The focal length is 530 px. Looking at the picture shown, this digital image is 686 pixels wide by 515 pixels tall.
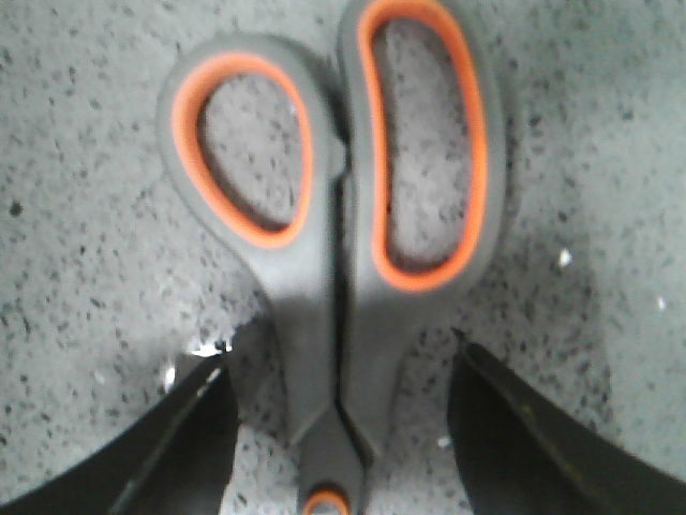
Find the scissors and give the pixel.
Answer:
(333, 323)

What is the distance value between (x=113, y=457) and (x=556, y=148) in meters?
0.106

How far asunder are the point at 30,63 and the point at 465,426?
128 mm

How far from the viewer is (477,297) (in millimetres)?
123

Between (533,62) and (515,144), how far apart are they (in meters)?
0.018

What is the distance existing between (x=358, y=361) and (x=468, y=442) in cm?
2.8

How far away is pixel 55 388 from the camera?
0.132m

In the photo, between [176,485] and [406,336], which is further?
[406,336]

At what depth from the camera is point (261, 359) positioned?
12.7 centimetres

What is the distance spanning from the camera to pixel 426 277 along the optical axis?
11.5 cm

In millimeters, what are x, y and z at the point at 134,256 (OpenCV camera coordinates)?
(-50, 3, 128)

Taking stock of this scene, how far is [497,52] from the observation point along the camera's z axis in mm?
120

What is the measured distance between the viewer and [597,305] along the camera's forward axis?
121mm

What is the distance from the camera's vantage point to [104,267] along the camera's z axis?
129 mm

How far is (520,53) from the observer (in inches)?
4.71

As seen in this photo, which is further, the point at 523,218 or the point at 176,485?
the point at 523,218

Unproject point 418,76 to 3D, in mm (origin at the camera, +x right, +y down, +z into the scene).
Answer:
(18, -38, 120)

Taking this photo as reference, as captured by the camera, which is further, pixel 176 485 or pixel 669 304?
pixel 669 304
